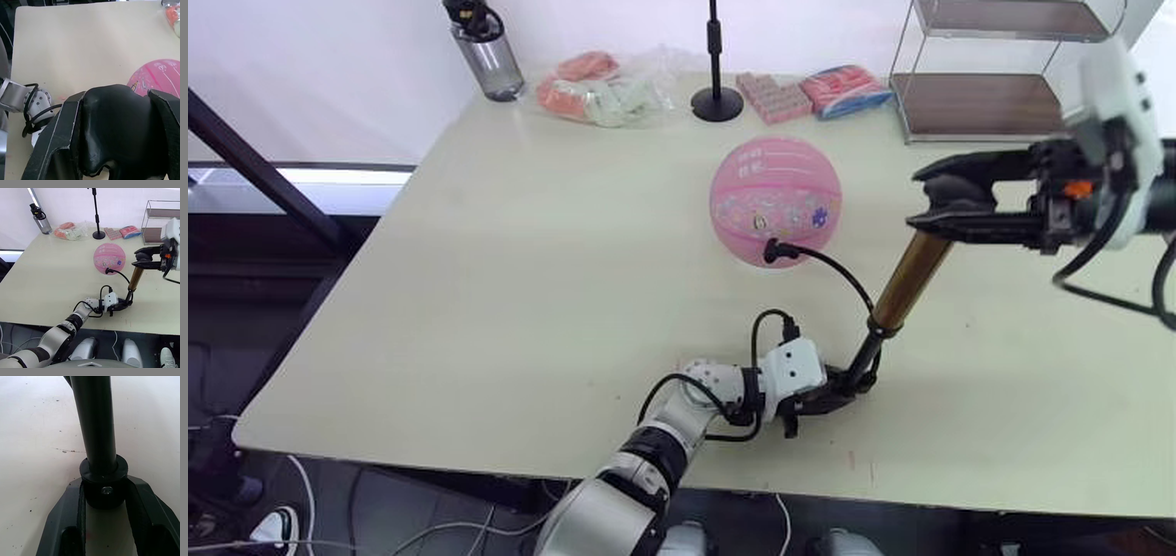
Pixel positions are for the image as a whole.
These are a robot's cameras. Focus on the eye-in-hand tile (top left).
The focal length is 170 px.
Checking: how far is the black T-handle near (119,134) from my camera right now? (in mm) 69 mm
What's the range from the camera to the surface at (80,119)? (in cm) 7.6 cm
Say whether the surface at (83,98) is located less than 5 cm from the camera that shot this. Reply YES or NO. NO
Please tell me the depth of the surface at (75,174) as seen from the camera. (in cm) 6.3 cm
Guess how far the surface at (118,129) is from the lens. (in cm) 7.0 cm
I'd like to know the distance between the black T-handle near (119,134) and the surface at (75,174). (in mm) 22 mm
